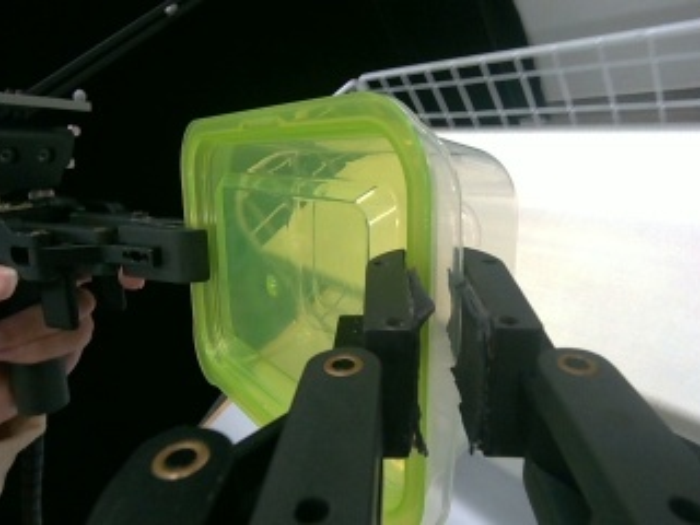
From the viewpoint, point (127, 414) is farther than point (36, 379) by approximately 1061 mm.
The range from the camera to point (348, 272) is 193 mm.
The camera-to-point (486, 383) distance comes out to 74 mm.
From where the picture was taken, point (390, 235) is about 176 mm away.
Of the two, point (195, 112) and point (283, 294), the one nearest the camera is point (283, 294).
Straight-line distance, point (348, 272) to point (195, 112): 1074 mm.
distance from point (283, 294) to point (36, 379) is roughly 140 mm
